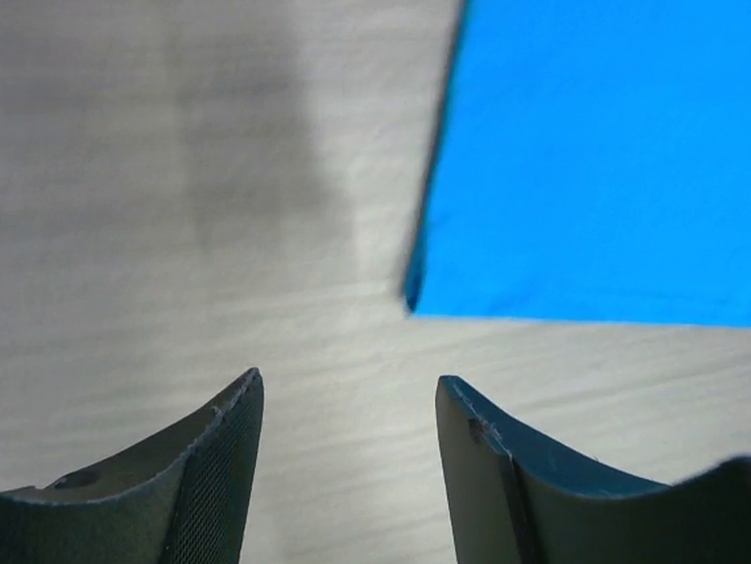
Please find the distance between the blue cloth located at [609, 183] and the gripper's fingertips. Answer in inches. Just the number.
5.5
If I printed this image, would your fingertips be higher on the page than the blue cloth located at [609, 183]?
no
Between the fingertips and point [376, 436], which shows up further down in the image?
point [376, 436]
